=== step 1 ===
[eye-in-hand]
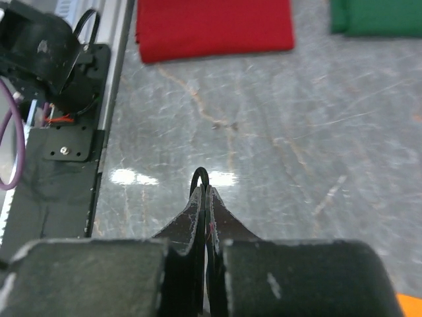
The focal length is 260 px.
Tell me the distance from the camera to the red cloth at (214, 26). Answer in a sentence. Looking through the camera, the red cloth at (214, 26) is about 15.4 in away.
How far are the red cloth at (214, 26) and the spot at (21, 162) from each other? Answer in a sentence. In the real scene, the red cloth at (214, 26) and the spot at (21, 162) are separated by 13.4 in, point to point.
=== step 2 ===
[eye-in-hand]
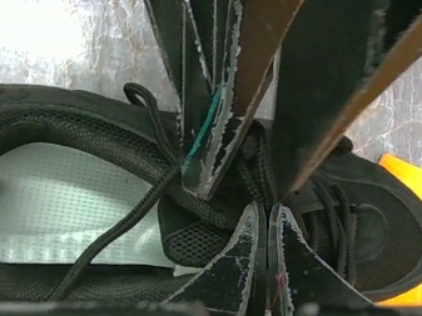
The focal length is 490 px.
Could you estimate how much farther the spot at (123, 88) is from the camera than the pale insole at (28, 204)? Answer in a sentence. How much farther the spot at (123, 88) is than the pale insole at (28, 204) from the camera: 1.8 in.
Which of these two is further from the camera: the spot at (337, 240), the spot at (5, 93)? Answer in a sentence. Looking at the spot at (337, 240) and the spot at (5, 93), the one further back is the spot at (337, 240).
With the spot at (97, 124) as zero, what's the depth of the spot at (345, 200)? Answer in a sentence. The additional distance from the camera to the spot at (345, 200), beyond the spot at (97, 124), is 1.9 in.
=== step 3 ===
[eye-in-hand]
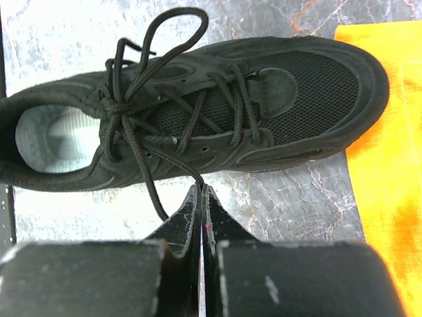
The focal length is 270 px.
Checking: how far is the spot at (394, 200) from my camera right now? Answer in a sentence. In camera coordinates, the spot at (394, 200) has a depth of 8.3 in.
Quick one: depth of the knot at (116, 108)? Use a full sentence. The distance between the camera and the knot at (116, 108) comes out to 5.3 in.
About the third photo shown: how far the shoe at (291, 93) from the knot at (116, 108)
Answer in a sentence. The direct distance between the shoe at (291, 93) and the knot at (116, 108) works out to 3.8 in.
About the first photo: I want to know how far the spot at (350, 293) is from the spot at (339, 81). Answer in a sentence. In the real scene, the spot at (350, 293) and the spot at (339, 81) are separated by 16.1 in, point to point.
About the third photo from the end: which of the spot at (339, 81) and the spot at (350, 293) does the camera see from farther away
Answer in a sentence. Depth comparison of the spot at (339, 81) and the spot at (350, 293): the farther is the spot at (339, 81).
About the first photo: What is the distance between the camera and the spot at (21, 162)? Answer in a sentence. From the lens, the spot at (21, 162) is about 14.0 in away.
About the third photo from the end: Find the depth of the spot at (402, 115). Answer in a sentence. The distance between the lens and the spot at (402, 115) is 14.0 in.
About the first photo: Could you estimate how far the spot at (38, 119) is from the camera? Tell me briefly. The depth at the spot at (38, 119) is 15.7 in.
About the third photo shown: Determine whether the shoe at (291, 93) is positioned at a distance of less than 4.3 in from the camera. No.
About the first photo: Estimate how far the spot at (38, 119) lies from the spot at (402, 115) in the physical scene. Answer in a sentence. Going straight from the spot at (402, 115) to the spot at (38, 119) covers 21.2 in.
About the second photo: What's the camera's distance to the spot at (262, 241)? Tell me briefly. The spot at (262, 241) sits 4.6 in from the camera.
